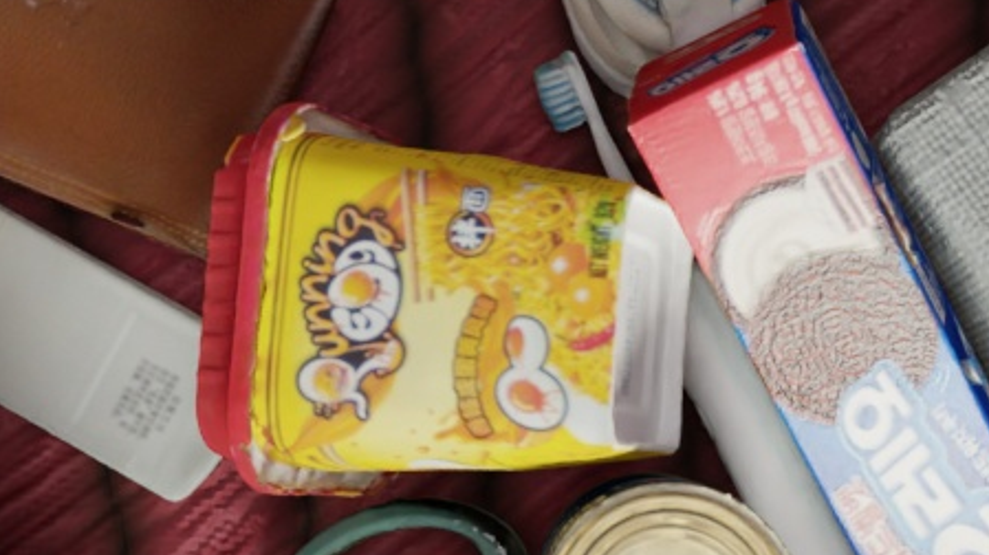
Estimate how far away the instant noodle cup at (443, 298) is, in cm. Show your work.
Edge pixels: (202, 307), (687, 304)
Real span ≈ 14.5 cm
Apparent span = sqrt((687 - 202)^2 + (307 - 304)^2) = 485 px
Focal length ≈ 2020 px
Distance = focal length * real span / apparent span = 2020 * 14.5 / 485 = 60.4 cm
